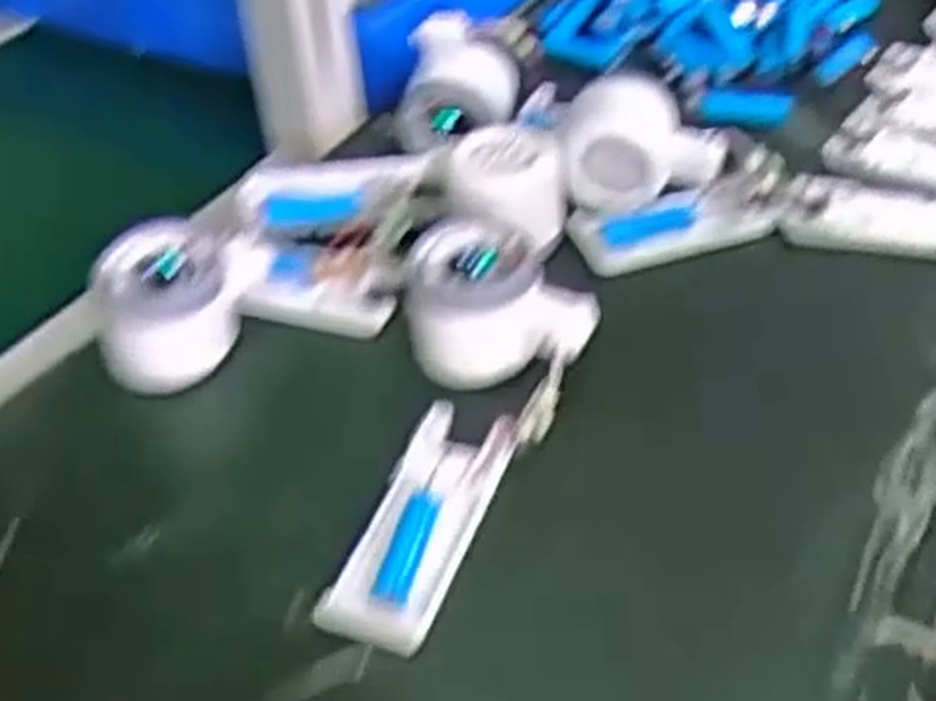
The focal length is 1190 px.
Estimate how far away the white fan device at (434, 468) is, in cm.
48.5
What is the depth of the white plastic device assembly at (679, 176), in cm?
60.0
